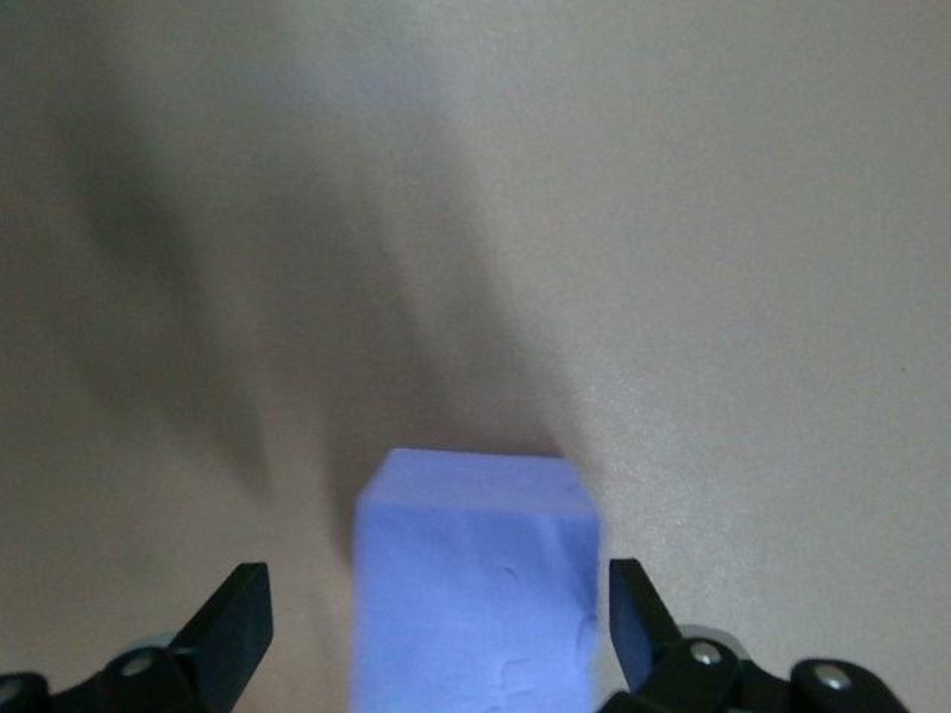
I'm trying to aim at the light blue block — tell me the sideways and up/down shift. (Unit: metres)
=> 0.010 m right / 0.019 m up
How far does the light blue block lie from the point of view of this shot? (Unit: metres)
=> 0.135 m
